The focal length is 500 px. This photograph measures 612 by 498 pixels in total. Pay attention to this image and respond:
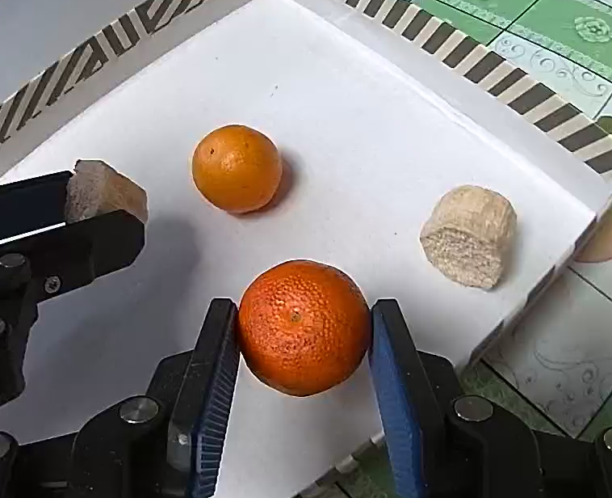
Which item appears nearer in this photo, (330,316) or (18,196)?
(330,316)

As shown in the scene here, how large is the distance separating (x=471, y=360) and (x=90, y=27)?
2.261 m

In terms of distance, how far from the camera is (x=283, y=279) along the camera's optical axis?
11.7cm

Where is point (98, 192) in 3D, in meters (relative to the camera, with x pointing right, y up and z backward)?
(-0.068, 0.017, -0.152)

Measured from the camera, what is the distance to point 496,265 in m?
0.151

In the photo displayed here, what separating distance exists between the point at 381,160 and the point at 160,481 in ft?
0.502

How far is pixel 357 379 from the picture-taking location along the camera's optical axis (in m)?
0.158

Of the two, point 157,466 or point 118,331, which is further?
point 118,331

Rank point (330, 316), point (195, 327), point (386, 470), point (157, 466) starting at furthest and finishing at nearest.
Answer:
point (195, 327), point (386, 470), point (330, 316), point (157, 466)

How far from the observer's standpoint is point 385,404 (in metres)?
0.101

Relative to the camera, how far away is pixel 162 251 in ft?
0.649

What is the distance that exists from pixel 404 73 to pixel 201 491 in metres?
0.193

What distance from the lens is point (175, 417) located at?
0.081 meters

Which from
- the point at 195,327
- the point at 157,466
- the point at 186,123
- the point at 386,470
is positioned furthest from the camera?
the point at 186,123

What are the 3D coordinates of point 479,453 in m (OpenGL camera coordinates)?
(0.028, -0.033, -0.072)

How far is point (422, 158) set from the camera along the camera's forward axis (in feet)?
0.630

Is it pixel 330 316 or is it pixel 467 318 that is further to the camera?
pixel 467 318

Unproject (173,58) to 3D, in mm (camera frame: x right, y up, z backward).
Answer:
(-73, 103, -252)

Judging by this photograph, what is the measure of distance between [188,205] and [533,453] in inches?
6.67

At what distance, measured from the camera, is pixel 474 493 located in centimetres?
6.6

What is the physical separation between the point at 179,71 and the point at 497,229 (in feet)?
0.602

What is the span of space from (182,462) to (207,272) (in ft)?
0.390

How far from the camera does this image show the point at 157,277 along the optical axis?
0.193 m
